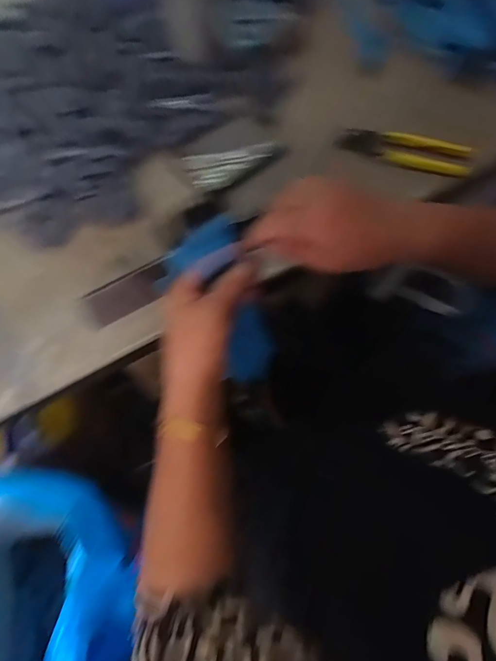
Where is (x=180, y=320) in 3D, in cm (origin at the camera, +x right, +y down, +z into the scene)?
(-5.4, -0.8, 29.4)

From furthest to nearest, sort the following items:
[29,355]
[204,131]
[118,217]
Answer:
[204,131] → [118,217] → [29,355]

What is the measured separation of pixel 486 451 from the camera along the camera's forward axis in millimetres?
219

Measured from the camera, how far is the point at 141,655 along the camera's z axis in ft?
0.762

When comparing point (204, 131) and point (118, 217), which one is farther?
point (204, 131)

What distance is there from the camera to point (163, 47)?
554mm

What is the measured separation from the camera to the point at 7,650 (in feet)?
2.216

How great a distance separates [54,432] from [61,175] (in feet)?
2.462

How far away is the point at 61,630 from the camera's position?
289 millimetres

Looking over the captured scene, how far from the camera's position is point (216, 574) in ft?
0.845

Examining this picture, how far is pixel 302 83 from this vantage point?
540 millimetres

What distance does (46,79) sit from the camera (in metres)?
0.492

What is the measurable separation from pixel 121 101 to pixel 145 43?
12.9cm

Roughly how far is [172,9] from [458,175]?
436 mm

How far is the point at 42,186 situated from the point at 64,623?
463 millimetres

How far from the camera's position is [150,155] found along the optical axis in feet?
1.600

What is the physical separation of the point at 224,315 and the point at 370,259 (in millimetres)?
130

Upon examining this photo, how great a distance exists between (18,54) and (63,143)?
162 mm

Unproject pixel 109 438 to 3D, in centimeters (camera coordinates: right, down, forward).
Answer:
(-39.7, 31.1, 103.4)

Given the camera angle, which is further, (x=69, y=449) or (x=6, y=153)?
(x=69, y=449)

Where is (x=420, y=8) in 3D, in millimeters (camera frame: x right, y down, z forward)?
(263, -491, 579)

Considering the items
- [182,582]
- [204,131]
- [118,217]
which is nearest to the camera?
[182,582]

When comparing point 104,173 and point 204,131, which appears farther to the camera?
point 204,131
